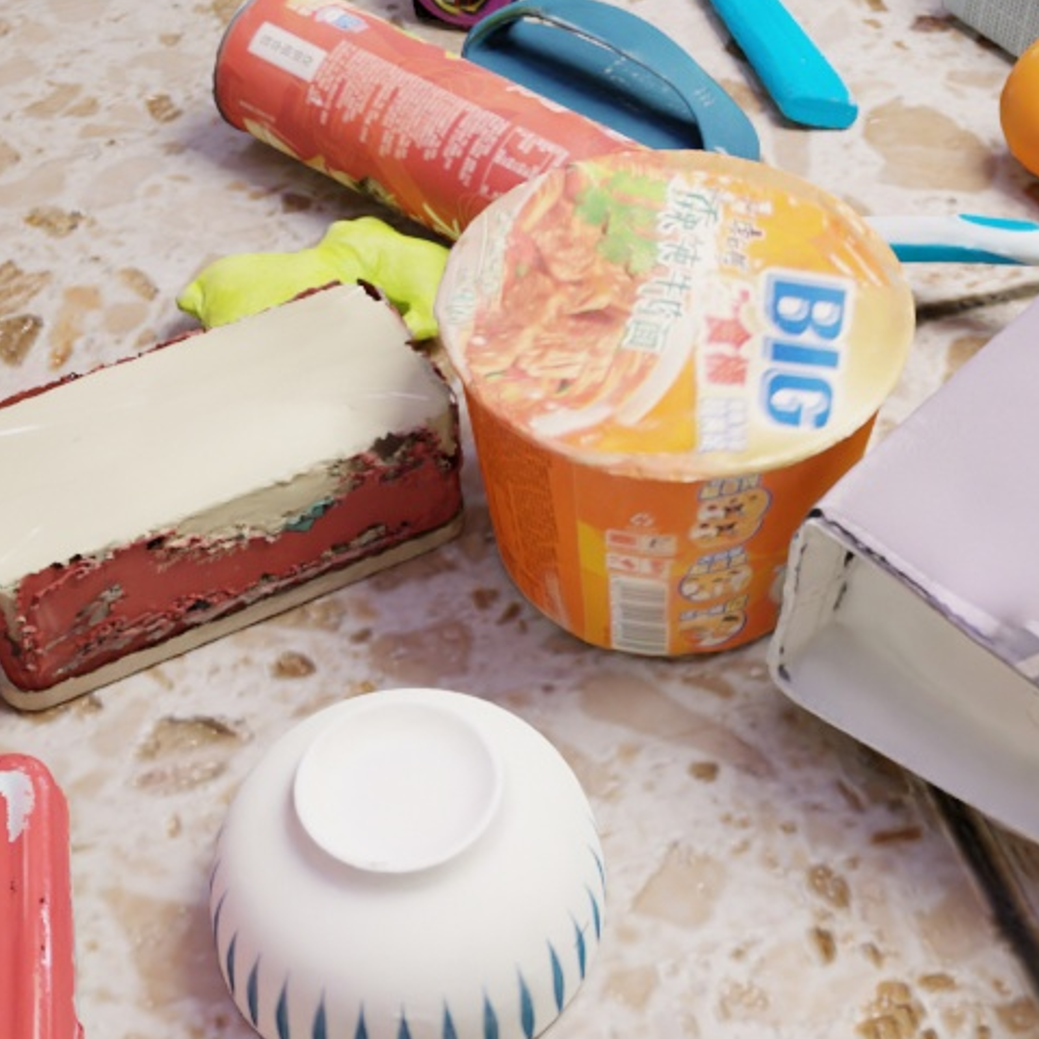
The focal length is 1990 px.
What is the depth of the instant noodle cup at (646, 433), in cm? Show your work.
Edge pixels: (674, 151), (674, 656)
Real size ≈ 16.8 cm
Size in the image = 656 − 151 = 505 px
Distance from the camera = focal length × real size ÷ size in the image = 1990 × 16.8 ÷ 505 = 66.2 cm
